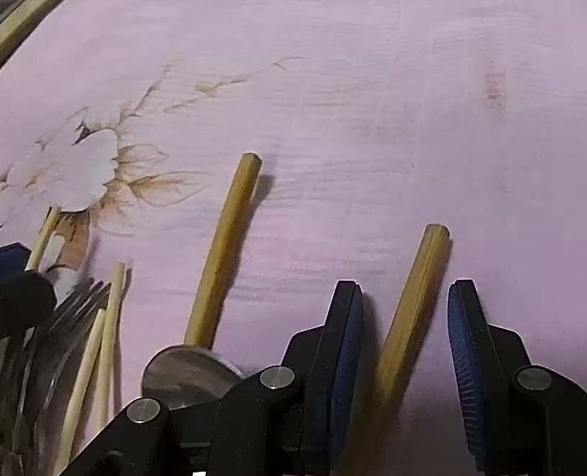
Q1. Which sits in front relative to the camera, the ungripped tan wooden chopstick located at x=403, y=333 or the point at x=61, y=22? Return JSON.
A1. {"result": "ungripped tan wooden chopstick located at x=403, y=333"}

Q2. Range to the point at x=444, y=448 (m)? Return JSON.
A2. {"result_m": 0.102}

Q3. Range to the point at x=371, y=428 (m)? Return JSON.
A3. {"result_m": 0.108}

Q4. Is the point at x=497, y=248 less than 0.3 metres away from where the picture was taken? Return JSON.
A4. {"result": true}

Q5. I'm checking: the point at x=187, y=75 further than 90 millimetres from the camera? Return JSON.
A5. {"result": true}

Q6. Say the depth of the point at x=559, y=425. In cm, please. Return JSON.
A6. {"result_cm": 6.1}

